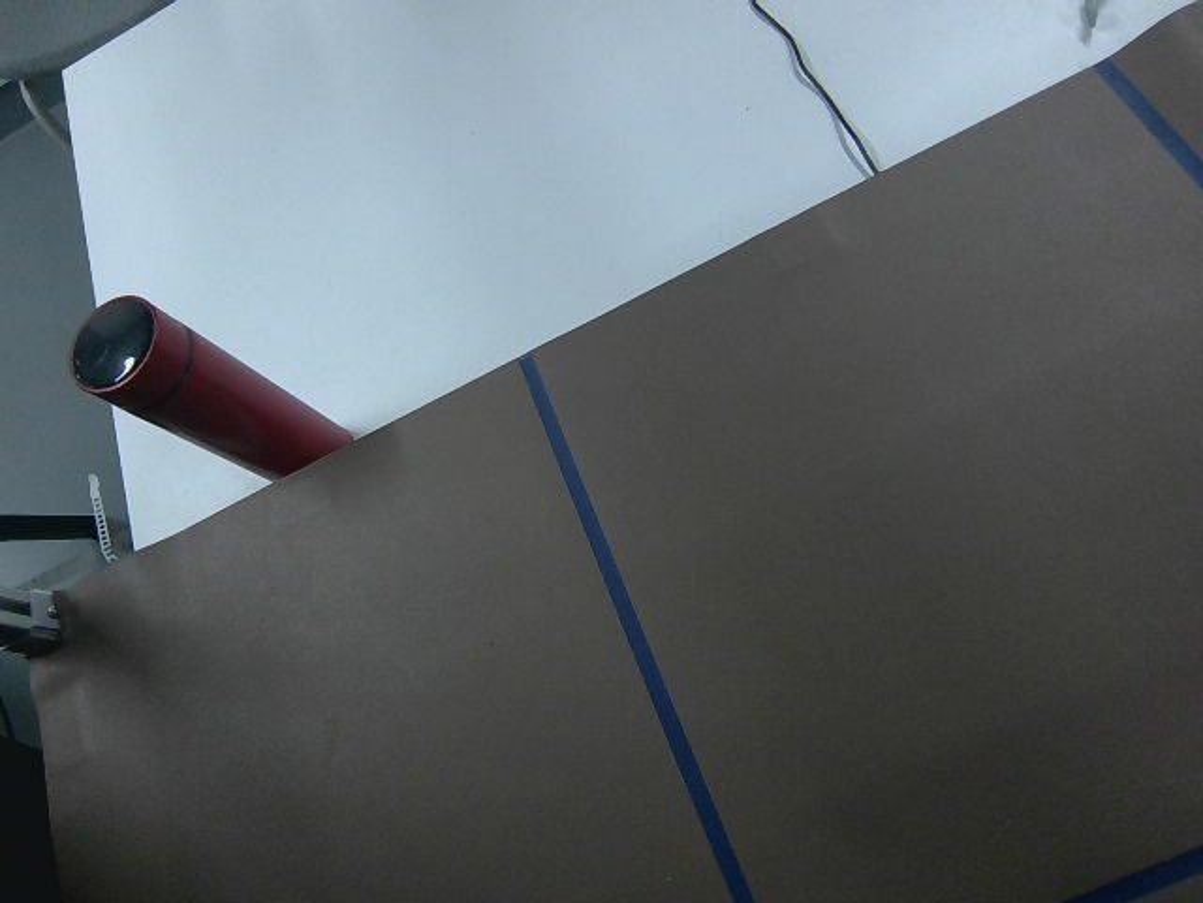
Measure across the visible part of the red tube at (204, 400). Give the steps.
Real span: about 5.9 cm
Endpoints: (183, 435), (232, 357)
Apparent span = sqrt((232 - 183)^2 + (435 - 357)^2) = 92 px
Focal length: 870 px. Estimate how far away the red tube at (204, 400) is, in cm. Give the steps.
Depth = focal length * real span / apparent span = 870 * 5.9 / 92 = 55.8 cm
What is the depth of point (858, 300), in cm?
52.6
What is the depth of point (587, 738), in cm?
48.4
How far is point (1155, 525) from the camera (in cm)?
44.2
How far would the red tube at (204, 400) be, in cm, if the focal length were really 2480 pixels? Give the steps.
Depth = focal length * real span / apparent span = 2480 * 5.9 / 92 = 159.0 cm
